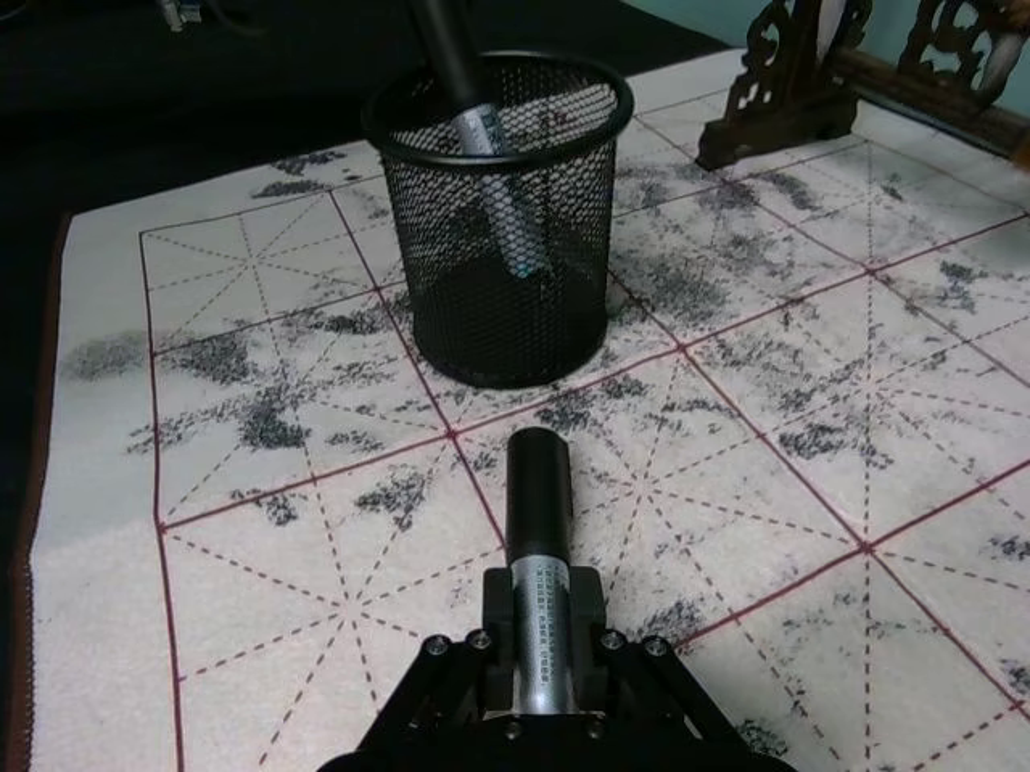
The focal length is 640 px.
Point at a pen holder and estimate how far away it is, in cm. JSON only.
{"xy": [502, 234], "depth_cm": 20.0}
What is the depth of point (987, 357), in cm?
24.5
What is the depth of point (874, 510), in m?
0.20
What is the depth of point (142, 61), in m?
0.53
